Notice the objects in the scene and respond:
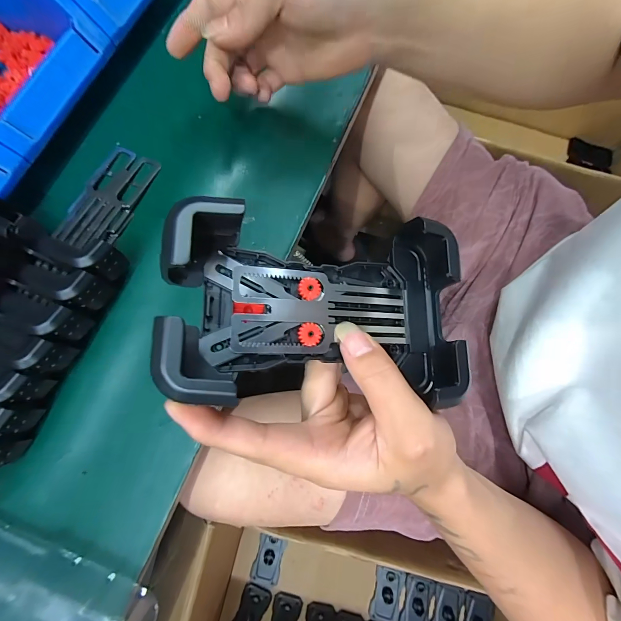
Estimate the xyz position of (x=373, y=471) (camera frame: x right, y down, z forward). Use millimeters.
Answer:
(29, 75, 146)

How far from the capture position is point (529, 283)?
0.978ft

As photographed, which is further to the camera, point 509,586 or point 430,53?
point 430,53

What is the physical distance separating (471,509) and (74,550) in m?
0.256

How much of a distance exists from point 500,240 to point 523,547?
307 mm

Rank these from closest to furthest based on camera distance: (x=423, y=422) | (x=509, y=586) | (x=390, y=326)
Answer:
(x=423, y=422) → (x=390, y=326) → (x=509, y=586)

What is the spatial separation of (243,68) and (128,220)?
0.491ft

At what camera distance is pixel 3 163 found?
0.229 m

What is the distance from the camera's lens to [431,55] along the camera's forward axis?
22.8 cm

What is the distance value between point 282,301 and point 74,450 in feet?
0.647

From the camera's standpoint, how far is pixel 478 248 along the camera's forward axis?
392 mm

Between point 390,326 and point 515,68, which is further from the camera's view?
point 515,68

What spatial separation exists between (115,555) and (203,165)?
0.301m

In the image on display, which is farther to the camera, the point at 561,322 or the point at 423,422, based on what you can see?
the point at 561,322

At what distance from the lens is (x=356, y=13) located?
7.64 inches

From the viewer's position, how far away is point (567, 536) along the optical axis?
249mm

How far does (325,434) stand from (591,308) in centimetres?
23.2

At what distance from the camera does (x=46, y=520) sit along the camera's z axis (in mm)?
215

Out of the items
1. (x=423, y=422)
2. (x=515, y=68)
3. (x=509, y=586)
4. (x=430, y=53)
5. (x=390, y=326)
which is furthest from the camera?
(x=515, y=68)

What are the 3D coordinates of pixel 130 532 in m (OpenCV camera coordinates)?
(-0.123, 0.152, 0.216)

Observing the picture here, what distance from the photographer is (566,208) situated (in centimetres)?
36.8

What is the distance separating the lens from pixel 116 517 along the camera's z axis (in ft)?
0.715

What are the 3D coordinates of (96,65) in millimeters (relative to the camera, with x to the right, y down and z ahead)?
(-174, -199, 256)
